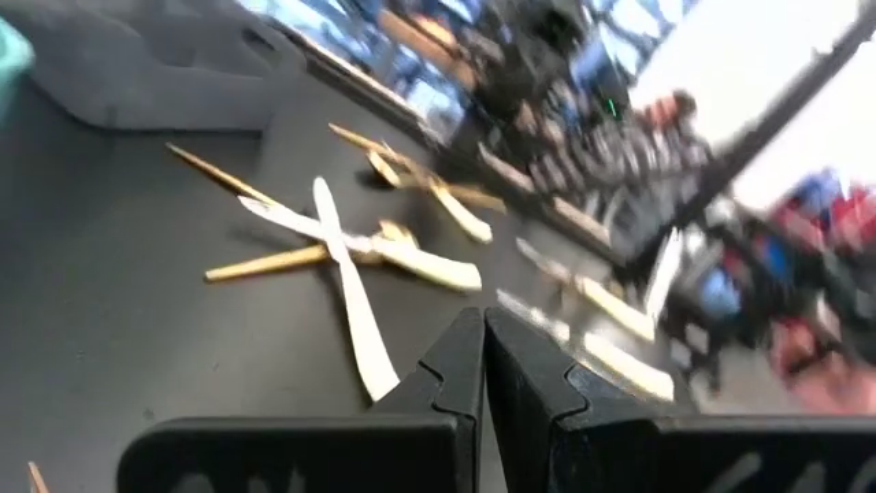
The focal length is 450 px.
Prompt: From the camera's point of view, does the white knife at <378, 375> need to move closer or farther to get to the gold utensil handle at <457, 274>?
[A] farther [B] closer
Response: A

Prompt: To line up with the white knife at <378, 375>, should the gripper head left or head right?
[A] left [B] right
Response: A

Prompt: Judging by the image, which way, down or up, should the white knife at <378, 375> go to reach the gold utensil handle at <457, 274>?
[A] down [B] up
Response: B

